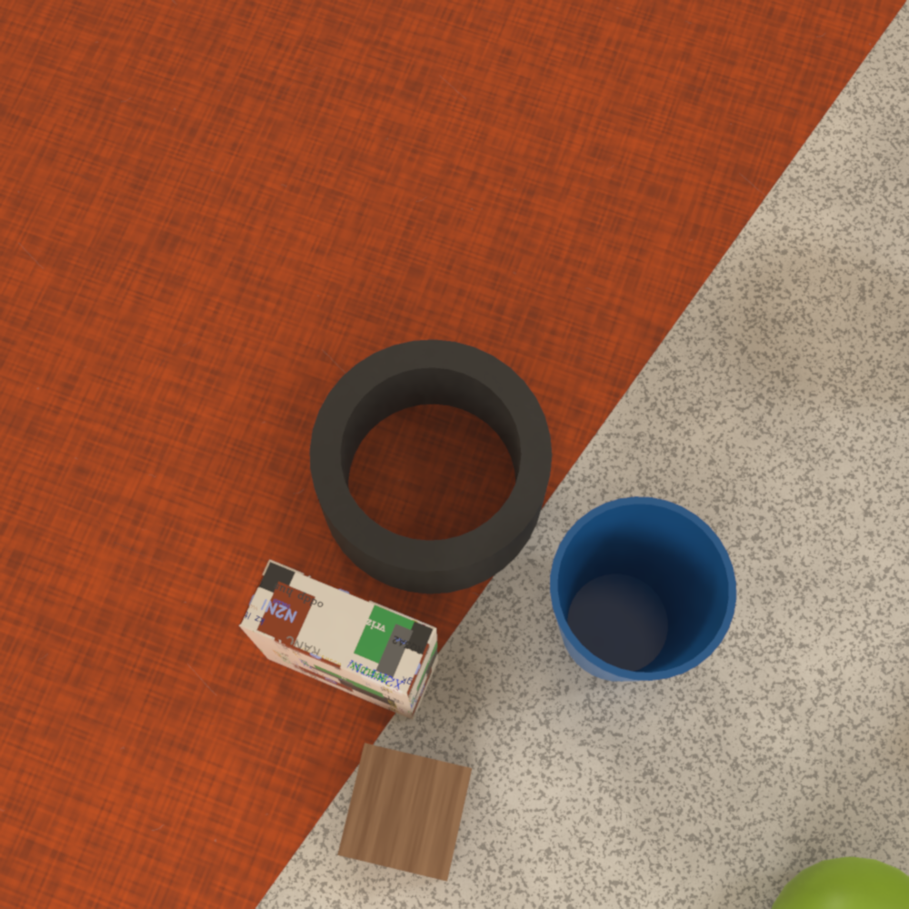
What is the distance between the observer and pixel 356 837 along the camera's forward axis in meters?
0.53

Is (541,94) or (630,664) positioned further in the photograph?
(541,94)

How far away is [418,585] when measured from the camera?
0.58 m

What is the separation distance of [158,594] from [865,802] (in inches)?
12.54

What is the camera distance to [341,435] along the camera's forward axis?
1.867 feet

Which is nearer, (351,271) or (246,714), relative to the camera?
(246,714)

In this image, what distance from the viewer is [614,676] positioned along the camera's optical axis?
1.706 feet

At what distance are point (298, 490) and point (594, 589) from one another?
141 millimetres

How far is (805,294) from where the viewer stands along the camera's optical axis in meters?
0.64

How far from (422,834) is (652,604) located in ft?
0.48

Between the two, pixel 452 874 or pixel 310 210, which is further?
pixel 310 210

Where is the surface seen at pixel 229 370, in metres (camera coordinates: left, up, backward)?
(0.105, 0.039, -0.629)

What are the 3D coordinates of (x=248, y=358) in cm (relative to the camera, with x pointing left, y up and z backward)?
(9.6, 4.5, -63.1)

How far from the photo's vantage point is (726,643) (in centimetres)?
59.2

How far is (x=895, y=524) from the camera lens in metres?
0.61

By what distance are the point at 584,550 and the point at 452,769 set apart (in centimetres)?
10.2

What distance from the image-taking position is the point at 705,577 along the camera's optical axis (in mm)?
537
